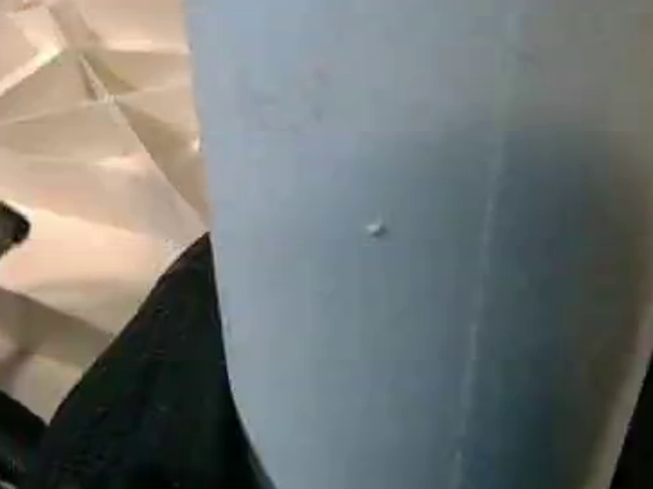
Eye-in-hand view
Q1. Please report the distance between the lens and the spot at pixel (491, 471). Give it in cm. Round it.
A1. 7 centimeters

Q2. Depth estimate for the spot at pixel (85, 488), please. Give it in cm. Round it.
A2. 6 centimeters

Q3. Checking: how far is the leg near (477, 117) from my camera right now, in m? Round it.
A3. 0.05 meters

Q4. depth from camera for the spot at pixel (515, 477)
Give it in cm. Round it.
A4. 7 centimeters

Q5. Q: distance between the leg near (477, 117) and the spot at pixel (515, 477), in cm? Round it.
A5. 4 centimeters

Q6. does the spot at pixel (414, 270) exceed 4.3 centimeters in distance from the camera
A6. yes

